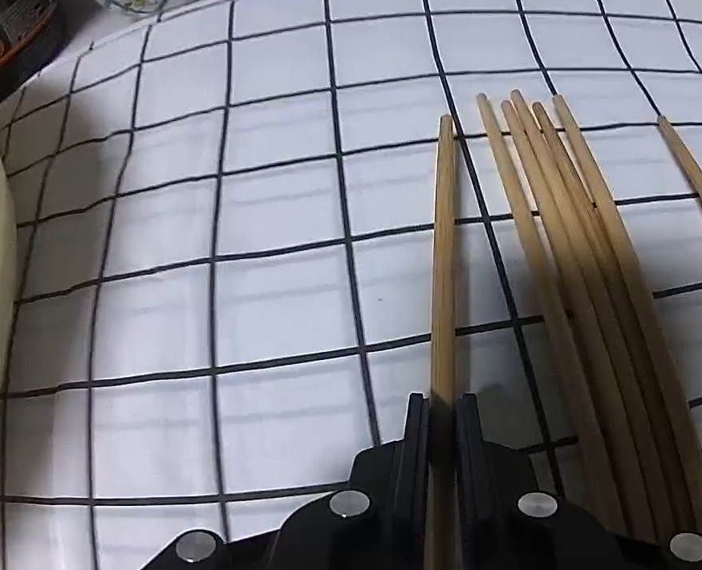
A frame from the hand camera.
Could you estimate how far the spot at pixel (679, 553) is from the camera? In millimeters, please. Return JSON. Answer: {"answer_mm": 55}
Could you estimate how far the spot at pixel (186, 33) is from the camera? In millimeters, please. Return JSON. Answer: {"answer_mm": 214}
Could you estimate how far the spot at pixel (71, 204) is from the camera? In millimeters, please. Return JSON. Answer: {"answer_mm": 189}
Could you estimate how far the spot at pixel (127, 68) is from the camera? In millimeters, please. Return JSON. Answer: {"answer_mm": 214}
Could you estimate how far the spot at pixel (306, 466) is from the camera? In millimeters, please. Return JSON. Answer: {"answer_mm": 131}
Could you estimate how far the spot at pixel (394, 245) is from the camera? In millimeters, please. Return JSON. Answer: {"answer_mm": 161}
